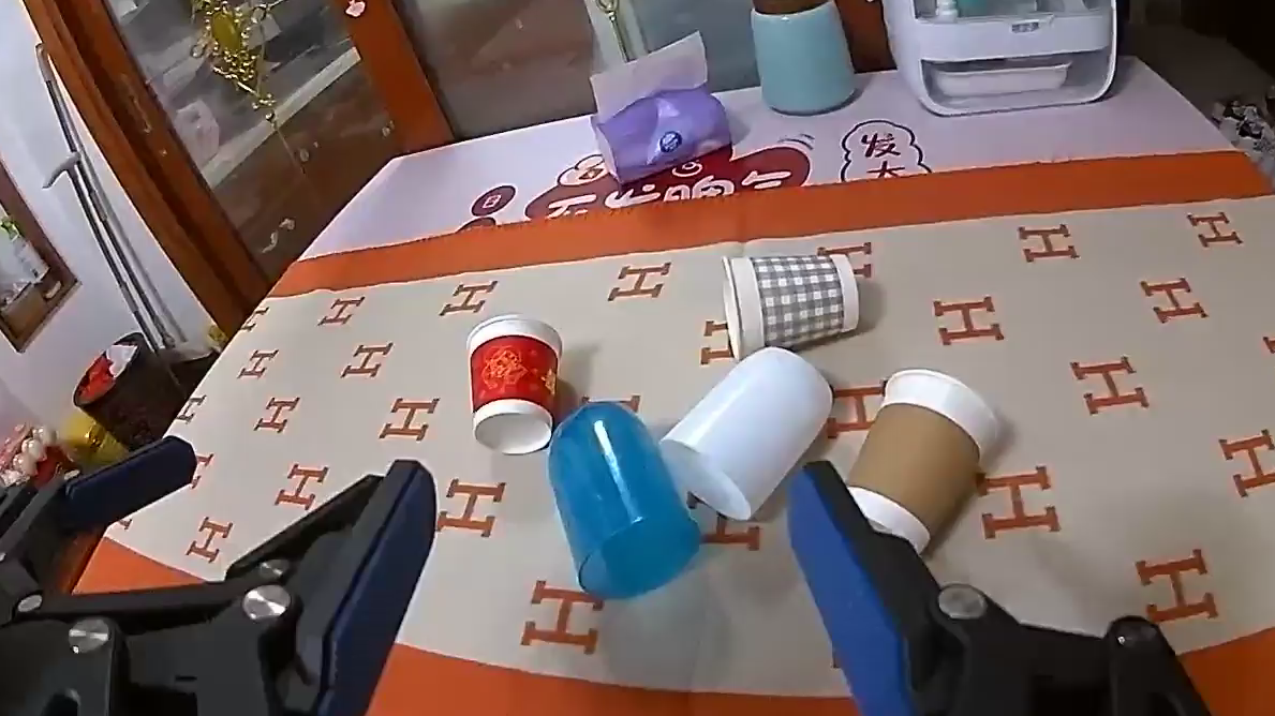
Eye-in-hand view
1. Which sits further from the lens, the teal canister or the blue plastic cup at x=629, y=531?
teal canister
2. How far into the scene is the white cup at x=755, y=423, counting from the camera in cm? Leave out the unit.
35.5
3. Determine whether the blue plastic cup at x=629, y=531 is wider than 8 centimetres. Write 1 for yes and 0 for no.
0
